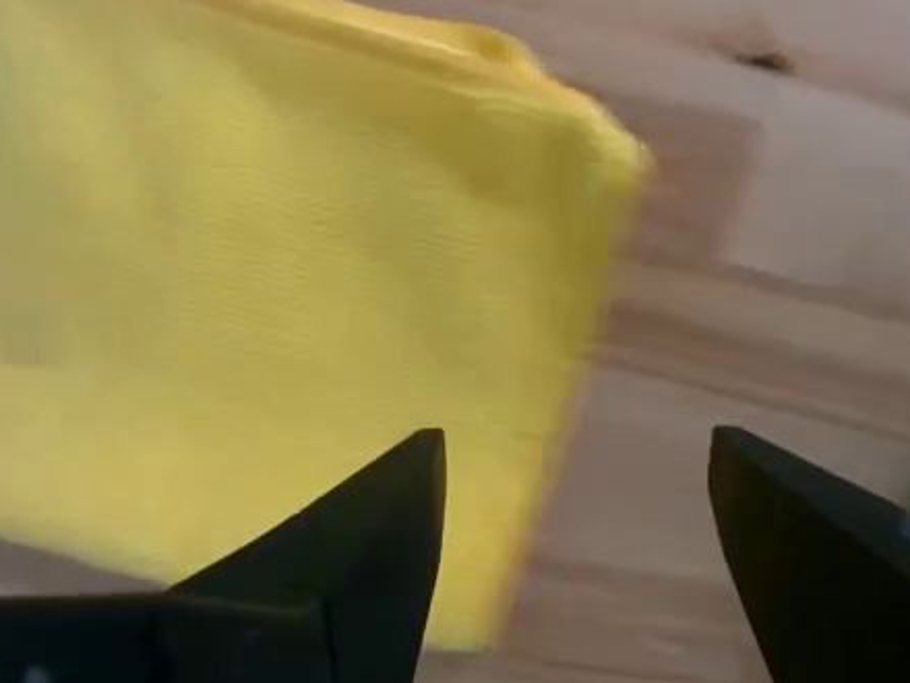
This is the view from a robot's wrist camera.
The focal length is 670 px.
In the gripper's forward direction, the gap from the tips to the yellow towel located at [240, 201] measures 71 millimetres.
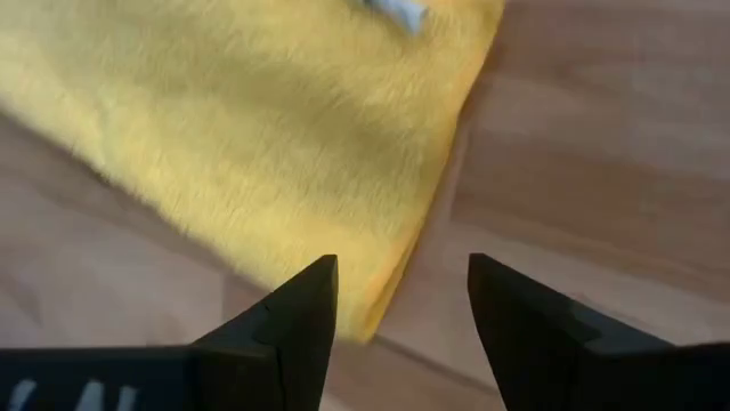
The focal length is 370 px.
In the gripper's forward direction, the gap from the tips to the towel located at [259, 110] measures 63 millimetres.
